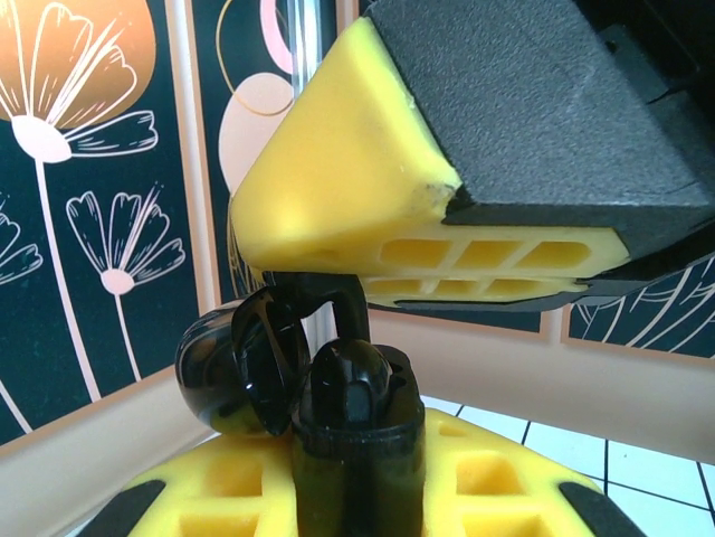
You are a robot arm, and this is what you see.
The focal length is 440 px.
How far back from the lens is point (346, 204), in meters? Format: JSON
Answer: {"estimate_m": 0.063}
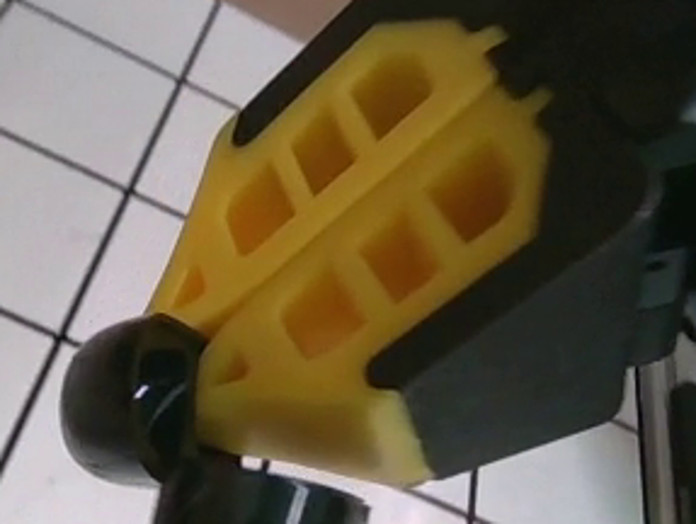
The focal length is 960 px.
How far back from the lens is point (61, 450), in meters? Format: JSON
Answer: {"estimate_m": 0.358}
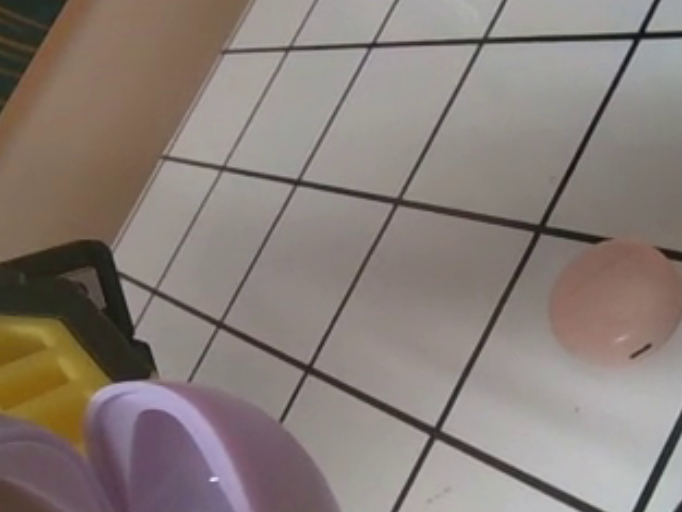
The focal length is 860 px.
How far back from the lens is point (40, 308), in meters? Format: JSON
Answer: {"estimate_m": 0.142}
